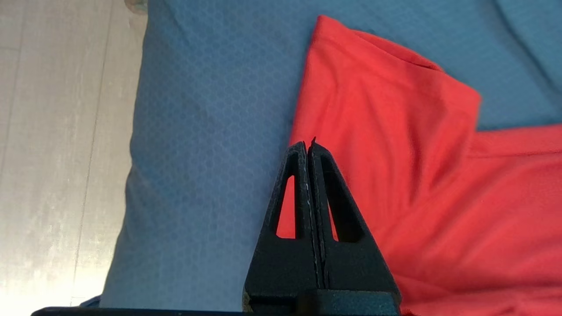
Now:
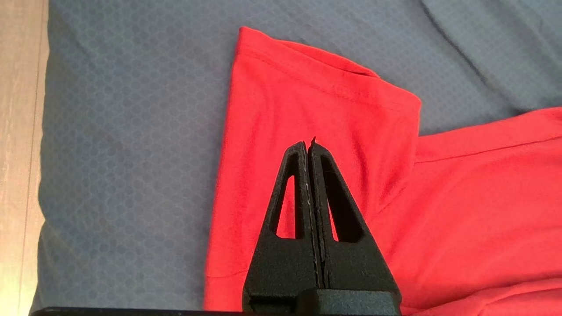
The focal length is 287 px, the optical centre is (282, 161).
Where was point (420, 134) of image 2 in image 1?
[477, 130]
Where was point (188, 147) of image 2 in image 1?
[262, 120]
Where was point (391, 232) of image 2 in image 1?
[436, 218]
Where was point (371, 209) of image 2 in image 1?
[421, 194]
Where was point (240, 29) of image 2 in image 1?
[319, 17]
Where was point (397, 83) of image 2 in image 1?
[458, 79]
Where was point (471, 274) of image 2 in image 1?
[510, 268]
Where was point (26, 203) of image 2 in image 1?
[87, 162]
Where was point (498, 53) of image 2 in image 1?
out of view
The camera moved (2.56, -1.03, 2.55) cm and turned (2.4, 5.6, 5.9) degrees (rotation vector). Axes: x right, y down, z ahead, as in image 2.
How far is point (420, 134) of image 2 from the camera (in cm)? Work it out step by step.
Match in image 1: (477, 130)
Lens distortion: small
Without the rotation = (477, 130) rotated by (-2.4, -5.6, -5.9) degrees = (434, 126)
Shift in x = 434 - 420 = 14 px
Pixels from centre = 434 - 282 = 152 px
Depth = (focal length × move right - pixels from centre × move ahead) / shift = (287 × 2.56 - 152 × 2.55) / 14 = (734.72 - 387.6) / 14 = 347.12 / 14 = 24.8 cm
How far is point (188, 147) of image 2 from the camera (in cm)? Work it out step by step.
Match in image 1: (262, 120)
Lens distortion: small
Without the rotation = (262, 120) rotated by (-2.4, -5.6, -5.9) degrees = (230, 135)
Shift in x = 230 - 188 = 42 px
Pixels from centre = 230 - 282 = -52 px
Depth = (focal length × move right - pixels from centre × move ahead) / shift = (287 × 2.56 - (-52) × 2.55) / 42 = (734.72 - (-132.6)) / 42 = 867.32 / 42 = 20.7 cm
